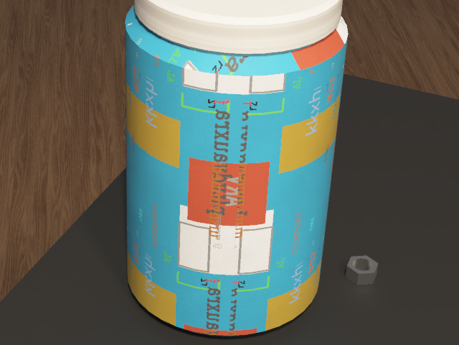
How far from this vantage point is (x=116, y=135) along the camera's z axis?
4.953 ft

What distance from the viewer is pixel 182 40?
38.2cm

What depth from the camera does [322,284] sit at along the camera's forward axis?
486mm

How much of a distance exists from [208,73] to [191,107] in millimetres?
16

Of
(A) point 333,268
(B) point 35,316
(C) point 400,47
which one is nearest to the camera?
(B) point 35,316

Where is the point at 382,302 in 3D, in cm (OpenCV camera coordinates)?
(6.8, 5.8, 47.7)

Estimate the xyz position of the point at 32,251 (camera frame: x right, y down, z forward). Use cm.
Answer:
(-23.4, 9.3, 127.9)

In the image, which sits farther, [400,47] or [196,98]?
[400,47]

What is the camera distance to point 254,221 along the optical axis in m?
0.415

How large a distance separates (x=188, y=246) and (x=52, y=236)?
90.5cm

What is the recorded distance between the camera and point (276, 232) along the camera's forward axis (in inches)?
16.61

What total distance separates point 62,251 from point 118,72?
1.189 metres

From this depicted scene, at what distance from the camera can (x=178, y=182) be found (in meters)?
0.410

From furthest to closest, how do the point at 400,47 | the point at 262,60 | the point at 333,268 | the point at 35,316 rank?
the point at 400,47, the point at 333,268, the point at 35,316, the point at 262,60

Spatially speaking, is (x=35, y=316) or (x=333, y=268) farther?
(x=333, y=268)

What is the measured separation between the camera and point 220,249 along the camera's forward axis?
1.382 feet

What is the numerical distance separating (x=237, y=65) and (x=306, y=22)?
0.029 m

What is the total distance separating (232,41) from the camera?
0.376 m

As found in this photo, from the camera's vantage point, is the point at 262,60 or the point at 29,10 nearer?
the point at 262,60

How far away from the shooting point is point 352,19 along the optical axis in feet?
6.133

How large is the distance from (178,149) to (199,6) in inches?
2.17

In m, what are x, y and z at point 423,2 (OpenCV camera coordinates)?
(0.351, -0.307, 1.946)

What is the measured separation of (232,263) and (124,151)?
1.063m
